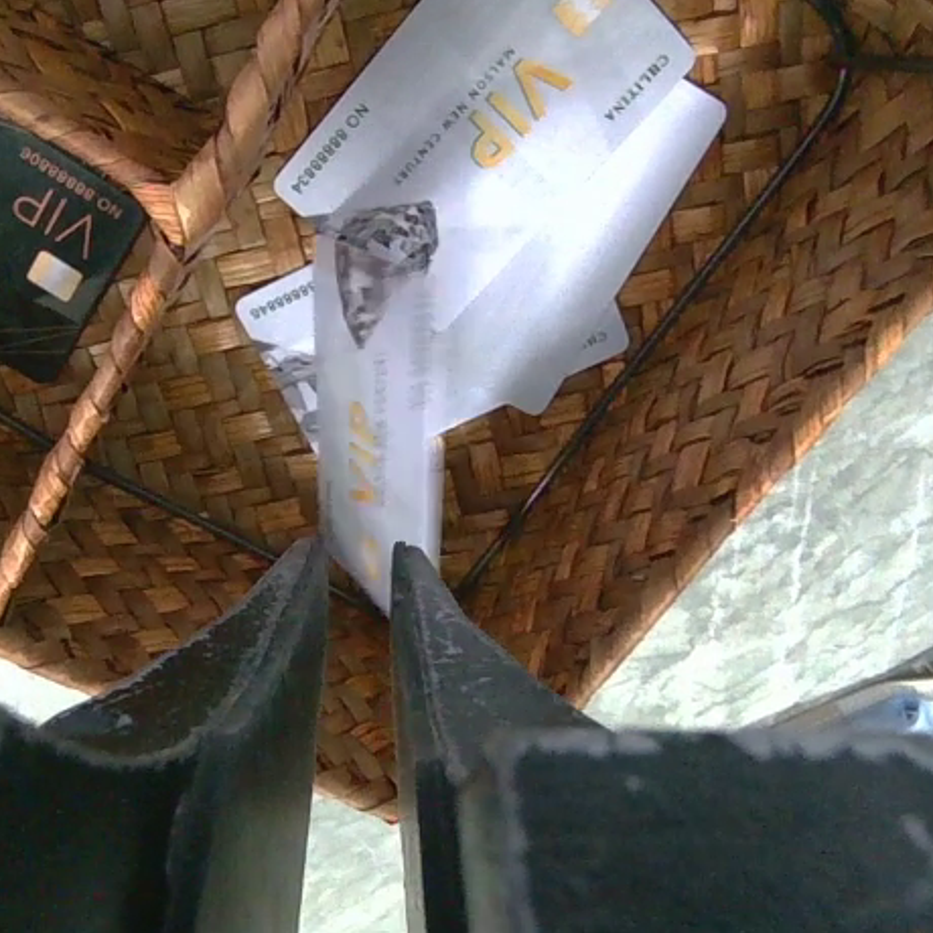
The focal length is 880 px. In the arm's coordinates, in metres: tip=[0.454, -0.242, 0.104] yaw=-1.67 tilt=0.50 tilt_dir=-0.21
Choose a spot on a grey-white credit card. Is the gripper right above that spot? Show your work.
Grey-white credit card: at (532, 59)
Going straight down, the gripper lands at: (355, 412)
Gap right in the image ≈ 0.039 m
Gap up in the image ≈ 0.080 m
Image right, in the arm's axes = (cos(yaw), sin(yaw)) = (cos(-1.67), sin(-1.67)) = (-0.099, -0.995)
Image up, in the arm's axes = (-sin(yaw), cos(yaw)) = (0.995, -0.099)
Move = gap right * image right + gap up * image up = 0.039 * (-0.099, -0.995) + 0.080 * (0.995, -0.099) = (0.076, -0.047) m
Target = tip + move = (0.454, -0.242) + (0.076, -0.047) = (0.530, -0.289) m
Distance to move = sqrt(0.076^2 + (-0.047)^2) = 0.089 m
Lined up (within 0.02 m)? 0.089 >= 0.02, so no
